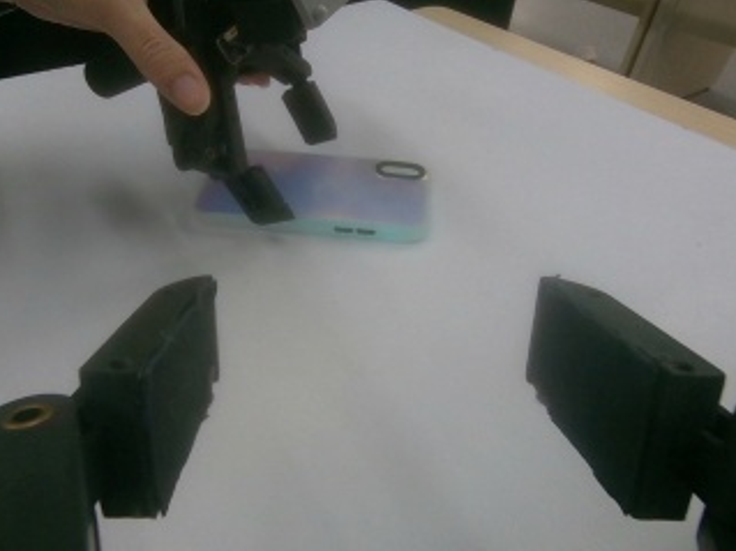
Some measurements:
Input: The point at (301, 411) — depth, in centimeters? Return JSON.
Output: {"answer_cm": 21.7}
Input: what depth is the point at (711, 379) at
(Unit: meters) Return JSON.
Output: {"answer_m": 0.072}
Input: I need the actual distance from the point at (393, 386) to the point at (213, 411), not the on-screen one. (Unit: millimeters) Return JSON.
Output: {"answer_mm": 81}
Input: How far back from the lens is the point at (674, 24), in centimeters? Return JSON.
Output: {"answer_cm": 151.6}
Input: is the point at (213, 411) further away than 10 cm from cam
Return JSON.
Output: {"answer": true}
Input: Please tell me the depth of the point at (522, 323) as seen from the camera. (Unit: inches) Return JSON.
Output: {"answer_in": 10.3}
